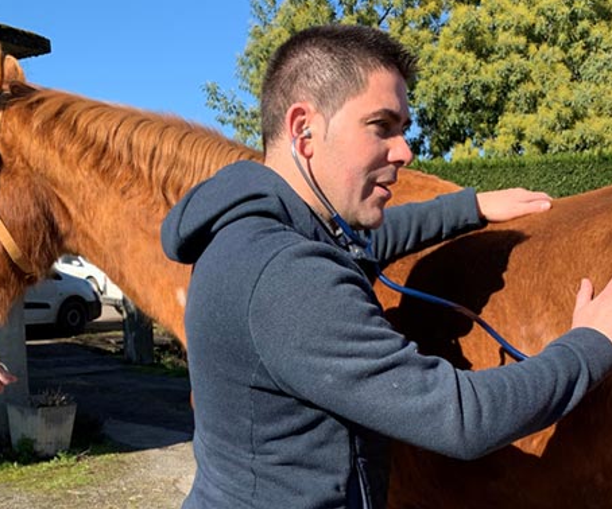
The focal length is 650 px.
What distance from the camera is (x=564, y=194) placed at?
326 inches

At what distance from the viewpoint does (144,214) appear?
95.3 inches

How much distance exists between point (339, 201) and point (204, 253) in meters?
0.29

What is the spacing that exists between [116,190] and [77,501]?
12.1 feet

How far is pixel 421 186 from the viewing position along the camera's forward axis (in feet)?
7.52

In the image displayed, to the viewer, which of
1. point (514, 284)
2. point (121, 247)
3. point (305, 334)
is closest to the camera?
point (305, 334)

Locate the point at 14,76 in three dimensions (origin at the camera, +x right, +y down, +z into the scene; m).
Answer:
(-1.21, -0.74, 2.71)

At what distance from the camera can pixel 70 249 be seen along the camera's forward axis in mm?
2705

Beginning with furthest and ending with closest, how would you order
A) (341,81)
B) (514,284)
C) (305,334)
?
1. (514,284)
2. (341,81)
3. (305,334)

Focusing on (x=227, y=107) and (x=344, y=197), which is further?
(x=227, y=107)

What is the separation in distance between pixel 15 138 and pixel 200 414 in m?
1.71

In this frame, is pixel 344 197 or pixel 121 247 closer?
pixel 344 197

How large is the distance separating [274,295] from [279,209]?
0.20m

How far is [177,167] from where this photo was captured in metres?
2.38

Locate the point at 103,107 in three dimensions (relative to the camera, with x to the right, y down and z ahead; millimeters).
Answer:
(-794, -576, 2555)

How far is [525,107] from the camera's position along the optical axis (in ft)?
56.8

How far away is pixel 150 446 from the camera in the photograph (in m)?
6.86

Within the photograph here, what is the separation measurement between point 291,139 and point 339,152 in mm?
104

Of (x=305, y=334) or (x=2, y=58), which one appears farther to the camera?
(x=2, y=58)

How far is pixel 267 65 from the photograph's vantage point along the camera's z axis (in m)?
1.45

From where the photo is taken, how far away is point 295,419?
1164 millimetres

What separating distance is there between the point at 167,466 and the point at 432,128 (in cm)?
1460

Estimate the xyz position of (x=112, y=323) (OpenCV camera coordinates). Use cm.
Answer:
(-578, 207, 1921)
